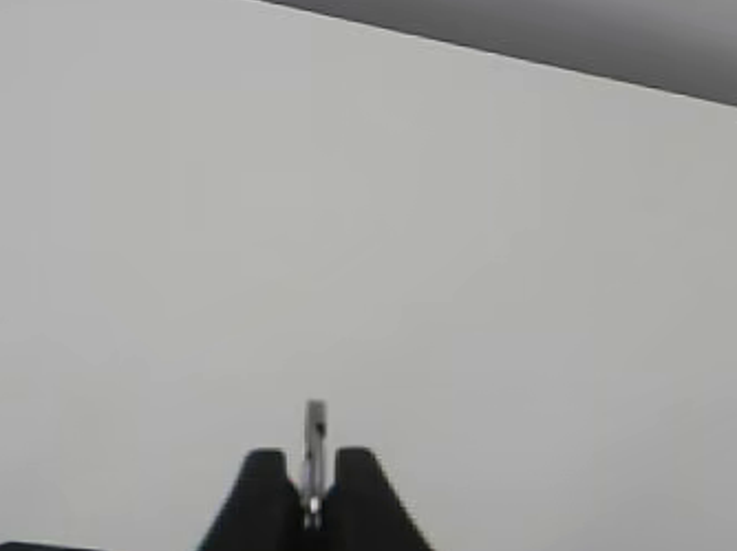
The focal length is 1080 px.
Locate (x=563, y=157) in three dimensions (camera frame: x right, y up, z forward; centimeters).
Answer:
(7.1, 4.3, 40.1)

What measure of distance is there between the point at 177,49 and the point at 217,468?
8.46 inches

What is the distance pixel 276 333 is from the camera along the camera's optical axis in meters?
0.386

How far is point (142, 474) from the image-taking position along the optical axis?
1.200ft

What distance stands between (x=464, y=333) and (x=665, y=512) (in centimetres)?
8.8

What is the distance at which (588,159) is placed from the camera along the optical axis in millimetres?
398

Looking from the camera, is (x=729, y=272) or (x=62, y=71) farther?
(x=62, y=71)

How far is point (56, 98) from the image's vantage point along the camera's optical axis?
0.492 meters

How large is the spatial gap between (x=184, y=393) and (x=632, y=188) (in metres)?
0.173

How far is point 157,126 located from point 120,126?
19 mm

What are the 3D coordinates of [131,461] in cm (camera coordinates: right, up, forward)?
(-8.2, -6.4, 37.0)

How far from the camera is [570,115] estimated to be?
0.412 m

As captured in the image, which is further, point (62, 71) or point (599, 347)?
point (62, 71)

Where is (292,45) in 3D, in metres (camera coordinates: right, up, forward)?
(-0.033, 0.100, 0.473)

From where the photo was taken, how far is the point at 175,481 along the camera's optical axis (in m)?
0.361

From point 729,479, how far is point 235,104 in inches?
9.91

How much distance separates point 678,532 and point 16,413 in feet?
0.766

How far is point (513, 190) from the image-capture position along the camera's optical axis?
39.8 cm

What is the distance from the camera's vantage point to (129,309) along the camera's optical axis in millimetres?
409

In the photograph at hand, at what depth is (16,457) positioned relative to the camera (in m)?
0.382
